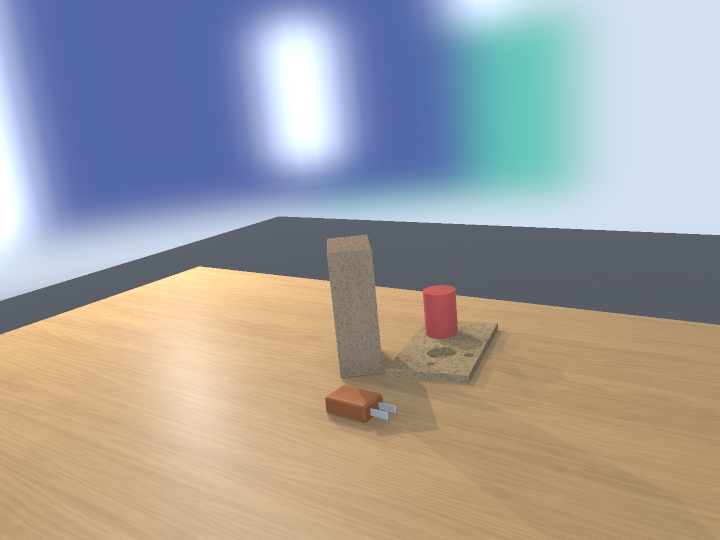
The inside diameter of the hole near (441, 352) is 0.03 m.
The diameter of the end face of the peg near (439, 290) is 0.04 m.
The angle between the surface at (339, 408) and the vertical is 1°.
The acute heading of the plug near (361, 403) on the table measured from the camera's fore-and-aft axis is 52°.
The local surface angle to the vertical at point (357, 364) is 0°.
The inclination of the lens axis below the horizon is 15°.
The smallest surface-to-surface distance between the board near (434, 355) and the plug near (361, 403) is 0.06 m.
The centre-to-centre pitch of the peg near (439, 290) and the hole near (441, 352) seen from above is 0.06 m.
